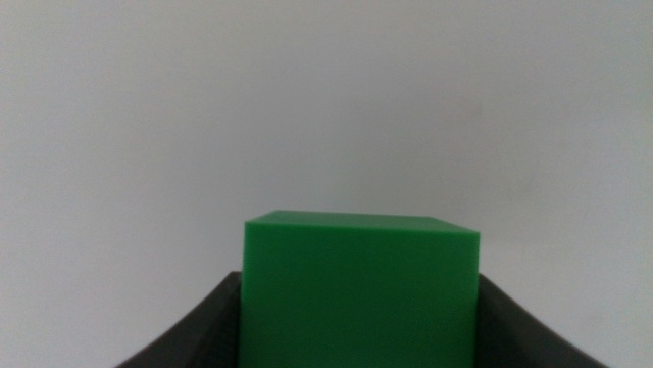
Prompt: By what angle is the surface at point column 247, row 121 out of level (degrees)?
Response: 0

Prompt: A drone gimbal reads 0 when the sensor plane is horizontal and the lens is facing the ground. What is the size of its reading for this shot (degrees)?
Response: 3

